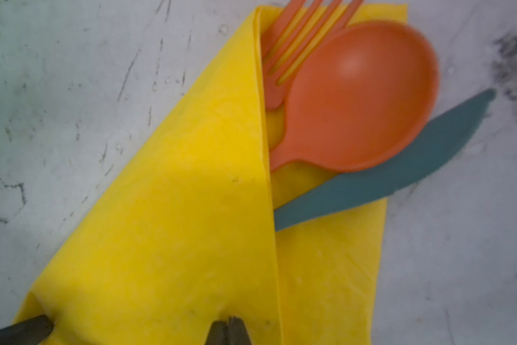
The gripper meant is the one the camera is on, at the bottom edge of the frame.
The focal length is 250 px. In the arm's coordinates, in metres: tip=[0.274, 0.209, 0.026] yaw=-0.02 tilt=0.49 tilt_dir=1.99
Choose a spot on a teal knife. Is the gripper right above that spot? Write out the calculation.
Teal knife: at (351, 189)
Spot straight below the gripper: (228, 317)
Offset right in the image ~ 0.043 m
Offset up in the image ~ 0.051 m
Image right, in the arm's axes = (cos(yaw), sin(yaw)) = (cos(-0.02), sin(-0.02)) = (1.000, -0.020)
Image up, in the arm's axes = (-sin(yaw), cos(yaw)) = (0.020, 1.000)
Move = offset right * image right + offset up * image up = 0.043 * (1.000, -0.020) + 0.051 * (0.020, 1.000) = (0.044, 0.050) m
Target = tip + move = (0.274, 0.209) + (0.044, 0.050) = (0.318, 0.259) m
Length of the move = sqrt(0.044**2 + 0.050**2) = 0.067 m
Lined up (within 0.02 m)? 0.067 >= 0.02, so no
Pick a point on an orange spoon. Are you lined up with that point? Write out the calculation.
Orange spoon: at (361, 98)
Spot straight below the gripper: (228, 317)
Offset right in the image ~ 0.045 m
Offset up in the image ~ 0.077 m
Image right, in the arm's axes = (cos(yaw), sin(yaw)) = (cos(-0.02), sin(-0.02)) = (1.000, -0.020)
Image up, in the arm's axes = (-sin(yaw), cos(yaw)) = (0.020, 1.000)
Move = offset right * image right + offset up * image up = 0.045 * (1.000, -0.020) + 0.077 * (0.020, 1.000) = (0.047, 0.076) m
Target = tip + move = (0.274, 0.209) + (0.047, 0.076) = (0.321, 0.285) m
Length of the move = sqrt(0.047**2 + 0.076**2) = 0.089 m
Lined up (within 0.02 m)? 0.089 >= 0.02, so no
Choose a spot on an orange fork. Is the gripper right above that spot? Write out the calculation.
Orange fork: at (274, 90)
Spot straight below the gripper: (228, 317)
Offset right in the image ~ 0.019 m
Offset up in the image ~ 0.083 m
Image right, in the arm's axes = (cos(yaw), sin(yaw)) = (cos(-0.02), sin(-0.02)) = (1.000, -0.020)
Image up, in the arm's axes = (-sin(yaw), cos(yaw)) = (0.020, 1.000)
Move = offset right * image right + offset up * image up = 0.019 * (1.000, -0.020) + 0.083 * (0.020, 1.000) = (0.021, 0.083) m
Target = tip + move = (0.274, 0.209) + (0.021, 0.083) = (0.295, 0.292) m
Length of the move = sqrt(0.021**2 + 0.083**2) = 0.086 m
Lined up (within 0.02 m)? 0.086 >= 0.02, so no
